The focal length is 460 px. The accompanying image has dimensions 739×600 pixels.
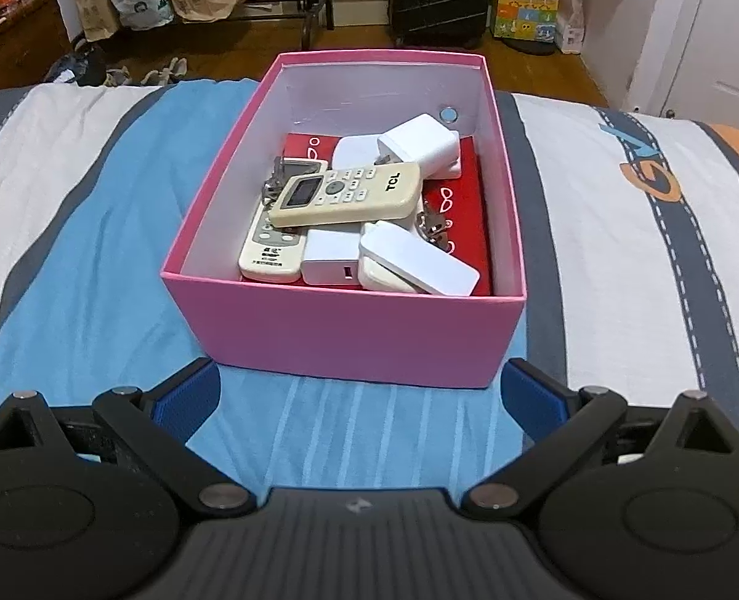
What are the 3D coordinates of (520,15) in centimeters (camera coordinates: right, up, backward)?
(58.8, 106.5, -143.3)

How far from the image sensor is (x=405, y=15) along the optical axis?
4.471 feet

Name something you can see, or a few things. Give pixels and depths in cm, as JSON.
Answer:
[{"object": "red booklet", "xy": [464, 212], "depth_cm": 37.2}, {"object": "pink cardboard box", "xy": [350, 332], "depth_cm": 25.8}, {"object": "cream TCL remote control", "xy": [347, 194], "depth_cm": 33.7}, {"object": "flat white adapter", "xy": [415, 268], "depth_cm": 30.7}, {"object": "striped bedspread", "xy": [42, 258], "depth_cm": 37.8}]

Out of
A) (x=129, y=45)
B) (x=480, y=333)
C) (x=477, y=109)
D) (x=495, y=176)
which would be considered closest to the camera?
(x=480, y=333)

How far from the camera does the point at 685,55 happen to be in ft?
3.27

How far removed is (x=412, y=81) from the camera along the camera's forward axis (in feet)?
1.34

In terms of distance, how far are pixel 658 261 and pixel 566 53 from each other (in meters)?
1.57

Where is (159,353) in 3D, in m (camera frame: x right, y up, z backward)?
(-0.161, -0.044, -0.327)

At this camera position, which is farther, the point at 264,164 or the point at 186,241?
the point at 264,164

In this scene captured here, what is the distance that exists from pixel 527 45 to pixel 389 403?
1688mm

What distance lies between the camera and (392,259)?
30.7 centimetres

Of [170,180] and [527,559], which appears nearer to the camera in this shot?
[527,559]

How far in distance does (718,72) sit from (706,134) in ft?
3.02

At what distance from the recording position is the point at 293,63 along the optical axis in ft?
1.32

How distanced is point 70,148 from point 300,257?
0.39 m

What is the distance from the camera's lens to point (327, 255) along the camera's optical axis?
0.33 metres

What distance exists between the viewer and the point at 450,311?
0.23 meters

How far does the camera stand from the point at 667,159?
0.45 meters
